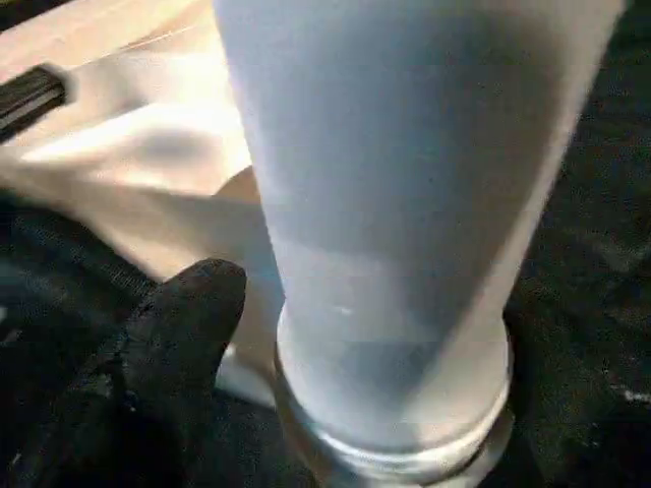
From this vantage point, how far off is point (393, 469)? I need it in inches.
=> ~3.0 inches
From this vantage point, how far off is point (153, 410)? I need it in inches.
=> ~2.4 inches
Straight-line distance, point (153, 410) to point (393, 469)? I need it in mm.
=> ~46 millimeters
